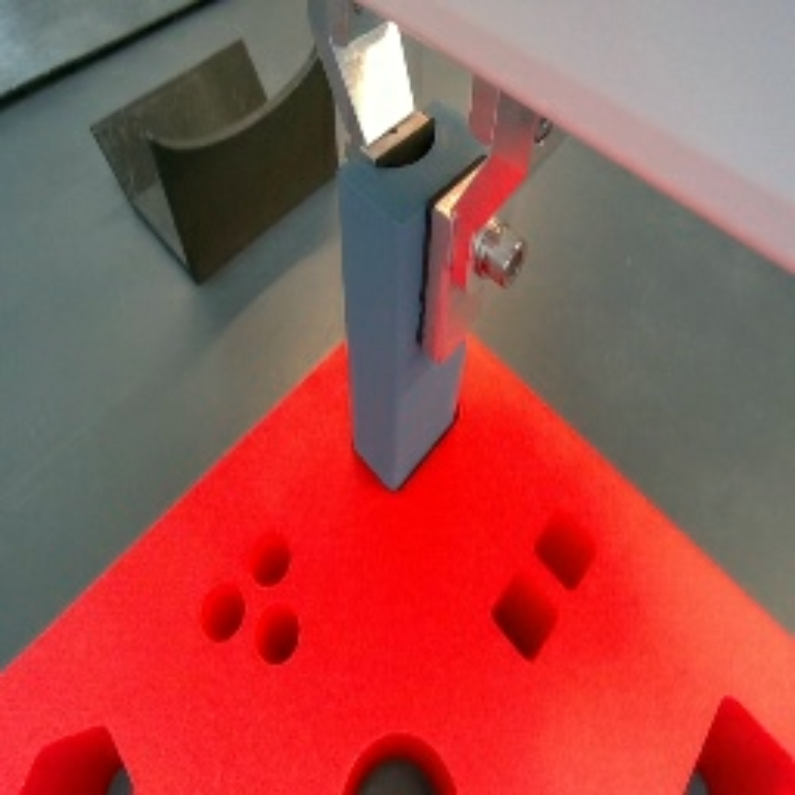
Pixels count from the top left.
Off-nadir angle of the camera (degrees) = 35 deg
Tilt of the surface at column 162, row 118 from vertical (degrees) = 43 deg
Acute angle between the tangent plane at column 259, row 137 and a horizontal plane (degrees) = 89 deg
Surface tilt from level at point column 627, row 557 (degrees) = 0 deg
